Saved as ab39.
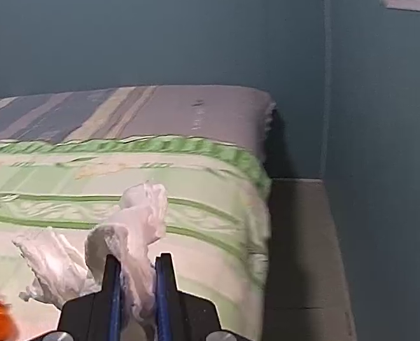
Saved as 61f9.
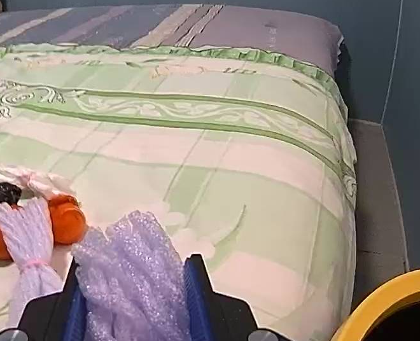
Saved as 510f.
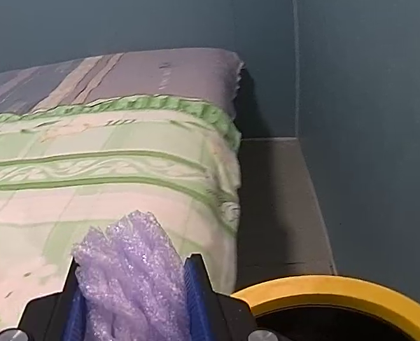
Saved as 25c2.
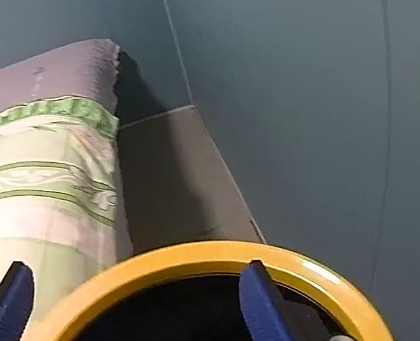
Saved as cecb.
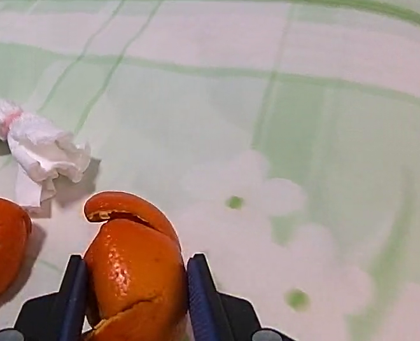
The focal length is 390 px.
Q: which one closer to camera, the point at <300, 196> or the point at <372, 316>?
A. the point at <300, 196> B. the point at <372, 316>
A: B.
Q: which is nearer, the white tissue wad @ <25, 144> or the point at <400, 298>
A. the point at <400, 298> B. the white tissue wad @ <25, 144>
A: A.
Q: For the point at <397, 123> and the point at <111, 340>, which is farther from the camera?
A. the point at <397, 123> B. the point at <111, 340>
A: A.
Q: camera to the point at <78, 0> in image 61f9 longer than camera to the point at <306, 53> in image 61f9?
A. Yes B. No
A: A.
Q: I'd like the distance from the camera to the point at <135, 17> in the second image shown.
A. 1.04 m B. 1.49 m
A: B.
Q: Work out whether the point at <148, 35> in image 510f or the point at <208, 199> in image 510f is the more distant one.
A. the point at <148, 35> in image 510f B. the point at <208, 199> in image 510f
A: A.
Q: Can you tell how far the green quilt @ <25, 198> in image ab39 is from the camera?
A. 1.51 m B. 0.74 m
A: B.
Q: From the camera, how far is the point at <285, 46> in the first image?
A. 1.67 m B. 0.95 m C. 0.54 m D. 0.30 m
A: A.
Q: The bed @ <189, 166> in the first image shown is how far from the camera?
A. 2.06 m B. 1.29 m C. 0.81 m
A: C.
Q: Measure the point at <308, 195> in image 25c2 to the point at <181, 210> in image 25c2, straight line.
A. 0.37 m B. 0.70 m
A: B.
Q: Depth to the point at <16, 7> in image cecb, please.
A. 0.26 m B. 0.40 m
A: B.
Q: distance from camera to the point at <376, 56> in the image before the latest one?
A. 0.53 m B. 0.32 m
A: B.
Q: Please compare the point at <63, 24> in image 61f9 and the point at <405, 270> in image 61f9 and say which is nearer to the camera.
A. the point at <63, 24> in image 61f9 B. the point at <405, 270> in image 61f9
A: B.
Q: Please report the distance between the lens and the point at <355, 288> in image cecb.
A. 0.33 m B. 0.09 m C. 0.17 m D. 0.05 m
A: C.
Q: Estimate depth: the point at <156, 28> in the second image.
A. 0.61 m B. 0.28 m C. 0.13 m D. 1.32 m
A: D.
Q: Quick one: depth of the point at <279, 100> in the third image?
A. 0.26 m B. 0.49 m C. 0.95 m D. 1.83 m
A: D.
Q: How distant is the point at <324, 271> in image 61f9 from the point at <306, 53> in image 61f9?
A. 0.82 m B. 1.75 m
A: A.
